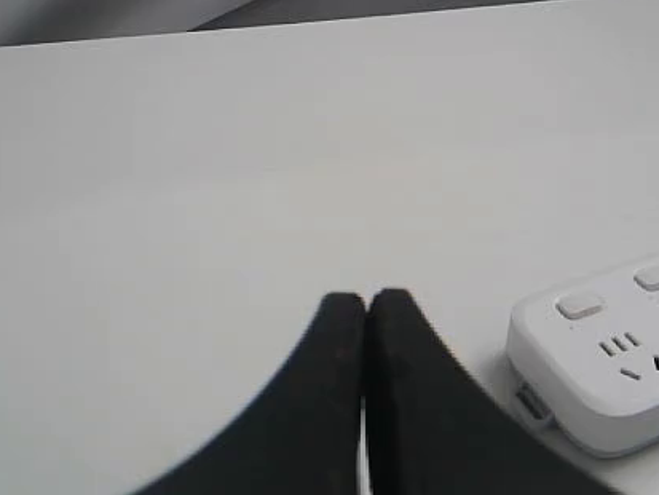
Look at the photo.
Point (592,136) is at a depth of 50.7 centimetres.
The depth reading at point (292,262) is 42.2 centimetres.
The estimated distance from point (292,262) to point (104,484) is 14.7 centimetres.
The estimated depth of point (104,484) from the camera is 32.1 centimetres.
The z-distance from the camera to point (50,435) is 34.4 centimetres.
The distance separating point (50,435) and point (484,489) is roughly 31.1 centimetres.
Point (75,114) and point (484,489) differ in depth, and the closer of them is point (484,489).
